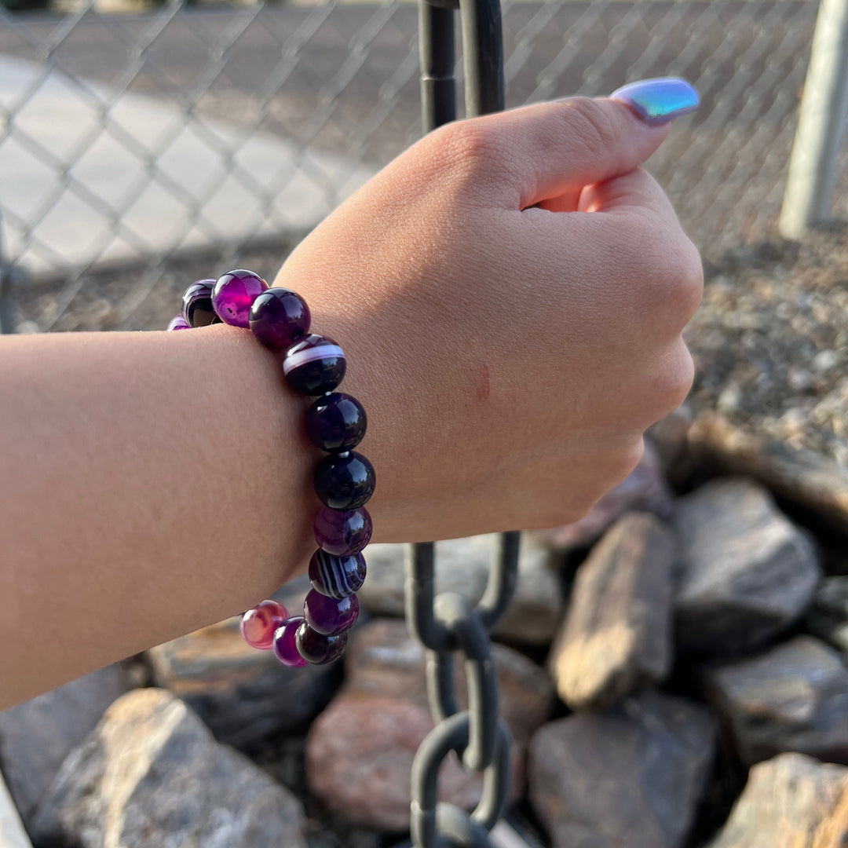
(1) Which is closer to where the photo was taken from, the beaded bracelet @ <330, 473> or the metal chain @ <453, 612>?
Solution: the beaded bracelet
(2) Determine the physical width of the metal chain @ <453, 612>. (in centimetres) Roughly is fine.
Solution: 3 centimetres
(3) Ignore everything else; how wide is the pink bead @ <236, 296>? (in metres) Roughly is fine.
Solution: 0.01 metres
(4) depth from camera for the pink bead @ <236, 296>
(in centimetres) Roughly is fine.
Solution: 26 centimetres
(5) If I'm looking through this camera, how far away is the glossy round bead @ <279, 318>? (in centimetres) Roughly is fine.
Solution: 25 centimetres
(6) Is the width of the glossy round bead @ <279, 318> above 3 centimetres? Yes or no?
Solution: no
